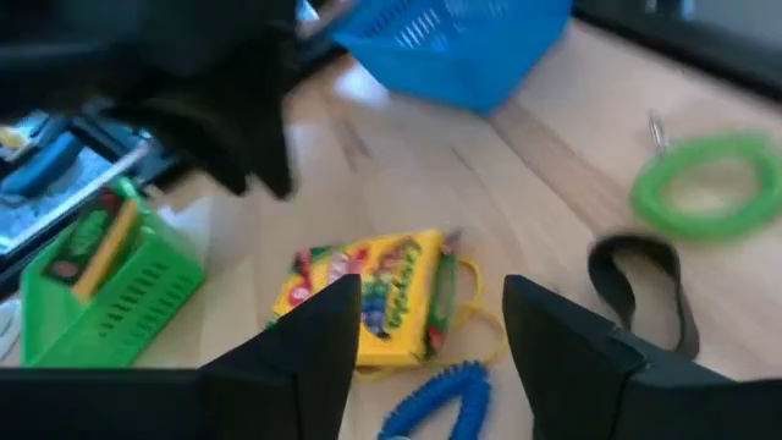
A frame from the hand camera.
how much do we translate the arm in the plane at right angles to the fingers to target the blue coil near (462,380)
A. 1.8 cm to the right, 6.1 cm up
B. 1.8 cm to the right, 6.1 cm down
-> B.
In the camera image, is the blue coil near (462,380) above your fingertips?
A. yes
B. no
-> B.
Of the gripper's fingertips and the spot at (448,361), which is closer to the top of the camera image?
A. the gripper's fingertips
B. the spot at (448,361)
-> A.
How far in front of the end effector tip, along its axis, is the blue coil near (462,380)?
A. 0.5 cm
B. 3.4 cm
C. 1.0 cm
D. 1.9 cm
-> B.
